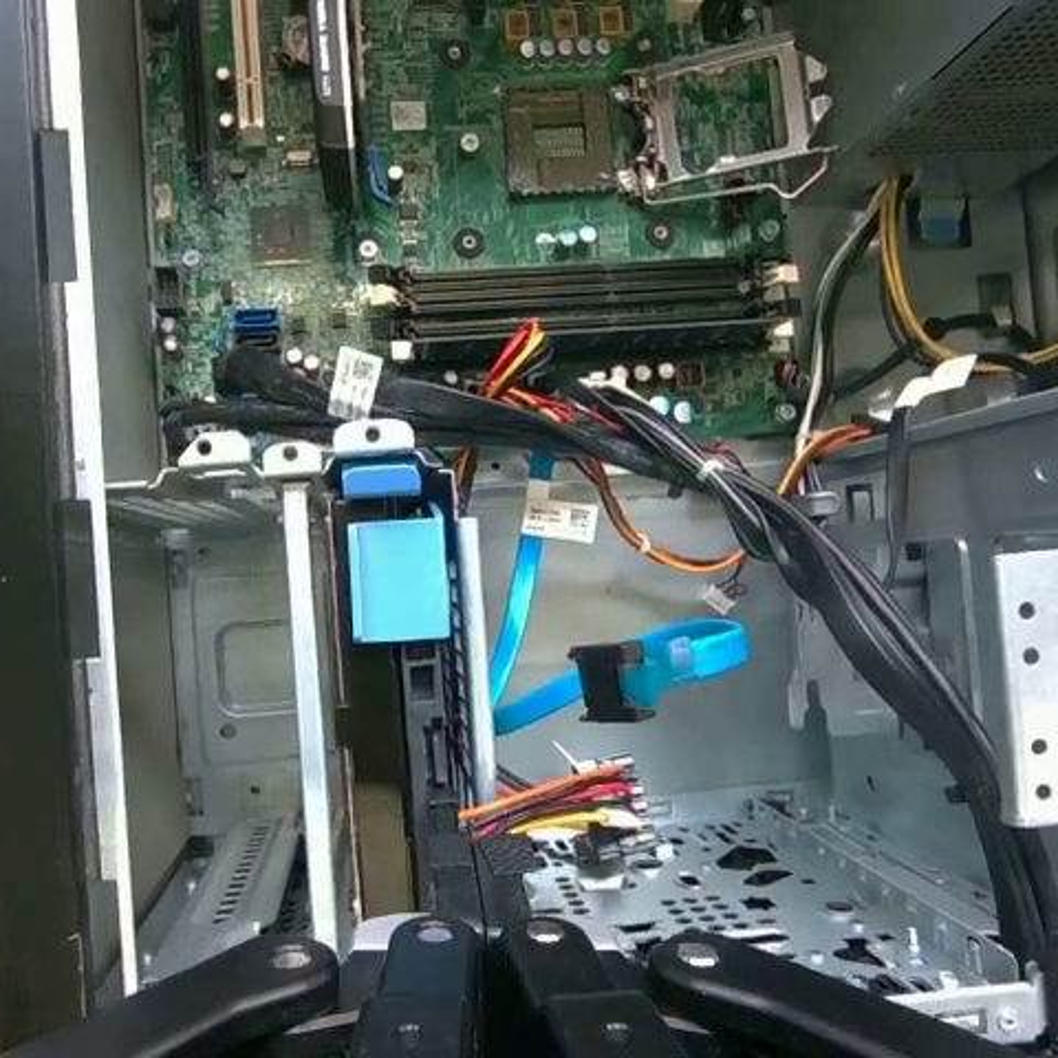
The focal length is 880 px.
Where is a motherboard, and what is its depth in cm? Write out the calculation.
Location: (402, 181)
Edge pixels: (150, 218), (783, 218)
Size in the image = 783 - 150 = 633 px
Actual size ≈ 24.3 cm
Distance from the camera = focal length × actual size / size in the image = 880 × 24.3 / 633 = 33.8 cm
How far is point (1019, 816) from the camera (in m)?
0.19
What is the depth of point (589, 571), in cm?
34.9
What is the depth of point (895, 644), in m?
0.23
